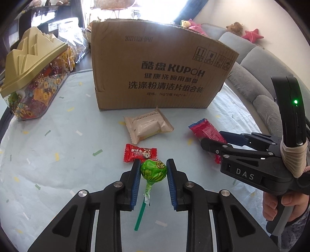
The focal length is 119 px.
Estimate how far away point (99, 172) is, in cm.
13.6
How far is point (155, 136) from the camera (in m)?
0.18
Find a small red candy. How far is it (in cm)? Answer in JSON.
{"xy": [139, 152], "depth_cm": 14.8}
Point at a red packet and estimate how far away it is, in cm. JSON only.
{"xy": [205, 130], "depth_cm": 17.6}
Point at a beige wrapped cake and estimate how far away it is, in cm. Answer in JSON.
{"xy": [148, 126], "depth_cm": 16.3}
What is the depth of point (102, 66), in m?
0.13
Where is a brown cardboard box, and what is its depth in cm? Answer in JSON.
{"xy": [155, 66], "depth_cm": 14.5}
